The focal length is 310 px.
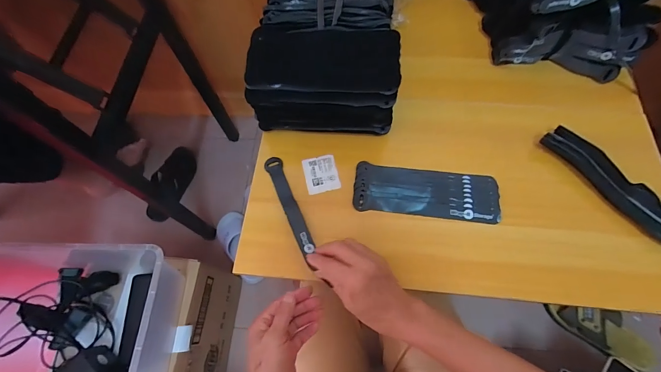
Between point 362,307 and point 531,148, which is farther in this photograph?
point 531,148

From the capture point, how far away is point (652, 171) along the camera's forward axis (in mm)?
461

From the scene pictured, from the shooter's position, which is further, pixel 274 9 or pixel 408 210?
pixel 274 9

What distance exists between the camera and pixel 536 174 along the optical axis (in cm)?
45.5

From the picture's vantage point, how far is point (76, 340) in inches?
22.31

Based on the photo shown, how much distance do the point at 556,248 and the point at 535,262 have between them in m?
0.04

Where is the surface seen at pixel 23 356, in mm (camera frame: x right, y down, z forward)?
(-543, 301, 547)

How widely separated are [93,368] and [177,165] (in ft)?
2.42

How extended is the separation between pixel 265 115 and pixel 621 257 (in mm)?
519

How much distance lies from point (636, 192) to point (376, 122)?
354 mm

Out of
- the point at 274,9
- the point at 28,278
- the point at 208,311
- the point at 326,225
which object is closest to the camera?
the point at 326,225

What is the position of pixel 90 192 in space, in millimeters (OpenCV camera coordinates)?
(-747, 20, 962)

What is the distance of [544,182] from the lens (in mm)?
451

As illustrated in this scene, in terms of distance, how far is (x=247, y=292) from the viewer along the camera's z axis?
3.008 feet

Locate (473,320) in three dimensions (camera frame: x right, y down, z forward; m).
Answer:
(0.371, 0.349, 0.805)

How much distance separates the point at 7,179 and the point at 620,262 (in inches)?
43.32

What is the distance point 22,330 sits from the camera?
54.0 cm

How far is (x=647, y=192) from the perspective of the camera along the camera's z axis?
0.41 metres

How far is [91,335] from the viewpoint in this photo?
58.5 cm

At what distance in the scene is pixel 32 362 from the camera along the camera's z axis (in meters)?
0.56

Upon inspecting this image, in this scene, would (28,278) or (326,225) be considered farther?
(28,278)

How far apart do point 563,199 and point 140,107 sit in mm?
1141

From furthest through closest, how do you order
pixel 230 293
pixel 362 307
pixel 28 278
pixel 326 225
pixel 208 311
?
pixel 230 293 > pixel 208 311 > pixel 28 278 > pixel 326 225 > pixel 362 307
